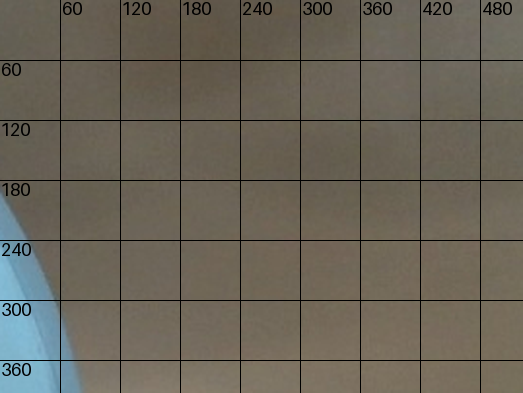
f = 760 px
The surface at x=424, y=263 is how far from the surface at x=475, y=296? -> 1.3 in
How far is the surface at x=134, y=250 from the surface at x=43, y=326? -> About 11.5 in.
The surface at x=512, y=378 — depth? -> Estimated at 17.9 in.
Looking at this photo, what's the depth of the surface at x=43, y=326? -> Looks like 5.5 in.
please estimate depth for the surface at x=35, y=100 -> Around 15.4 in.
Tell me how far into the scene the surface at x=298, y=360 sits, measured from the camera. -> Estimated at 18.1 in.
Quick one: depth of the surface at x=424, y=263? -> Roughly 16.6 in.
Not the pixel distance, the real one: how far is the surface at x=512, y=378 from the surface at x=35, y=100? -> Around 12.1 in.
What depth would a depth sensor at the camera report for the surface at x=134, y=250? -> It's 17.0 in away.
